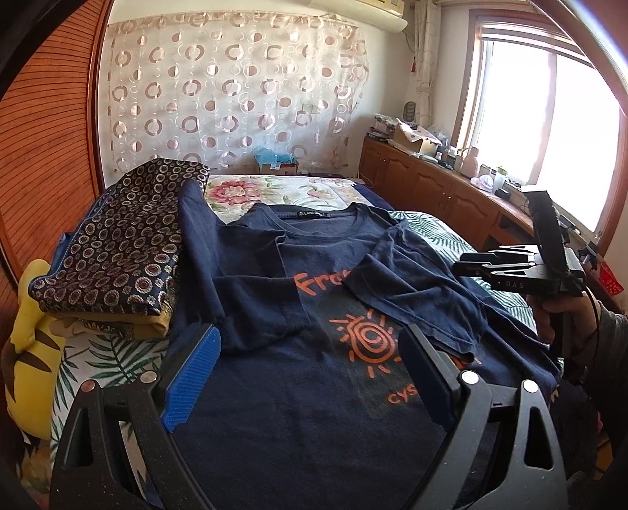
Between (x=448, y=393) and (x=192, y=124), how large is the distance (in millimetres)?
1987

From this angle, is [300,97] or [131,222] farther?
[300,97]

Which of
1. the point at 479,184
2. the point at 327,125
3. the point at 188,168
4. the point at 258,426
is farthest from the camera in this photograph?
the point at 327,125

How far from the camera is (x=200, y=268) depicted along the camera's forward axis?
8.38 inches

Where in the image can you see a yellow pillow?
[28,353]

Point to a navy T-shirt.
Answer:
[275,274]

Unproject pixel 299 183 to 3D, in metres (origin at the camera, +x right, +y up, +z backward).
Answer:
(-0.043, 0.424, -1.250)

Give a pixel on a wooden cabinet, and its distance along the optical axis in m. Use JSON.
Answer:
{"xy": [432, 188], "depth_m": 1.377}

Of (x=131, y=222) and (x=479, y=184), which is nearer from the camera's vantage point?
(x=131, y=222)

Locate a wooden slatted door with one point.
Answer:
(47,137)

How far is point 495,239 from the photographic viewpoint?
998mm

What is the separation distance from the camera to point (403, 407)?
0.534 ft

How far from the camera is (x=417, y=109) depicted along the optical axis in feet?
5.42

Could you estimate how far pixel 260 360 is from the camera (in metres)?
0.18

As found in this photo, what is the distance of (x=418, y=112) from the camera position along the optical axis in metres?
1.64

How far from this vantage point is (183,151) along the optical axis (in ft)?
5.10

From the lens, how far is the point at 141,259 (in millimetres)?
183

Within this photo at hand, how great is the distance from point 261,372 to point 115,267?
164 millimetres

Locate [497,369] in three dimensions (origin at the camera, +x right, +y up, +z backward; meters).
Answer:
(0.209, -0.117, -0.186)

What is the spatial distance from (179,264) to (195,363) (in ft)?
0.51

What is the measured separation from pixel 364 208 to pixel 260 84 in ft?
5.42
